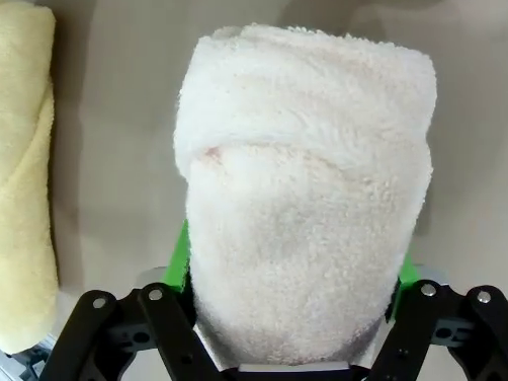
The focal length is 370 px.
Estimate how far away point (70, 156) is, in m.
0.18
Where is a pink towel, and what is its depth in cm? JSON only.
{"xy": [306, 179], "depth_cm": 8.0}
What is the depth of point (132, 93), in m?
0.16
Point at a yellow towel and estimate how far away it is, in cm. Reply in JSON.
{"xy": [12, 169], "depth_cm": 14.6}
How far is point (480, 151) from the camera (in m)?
0.13
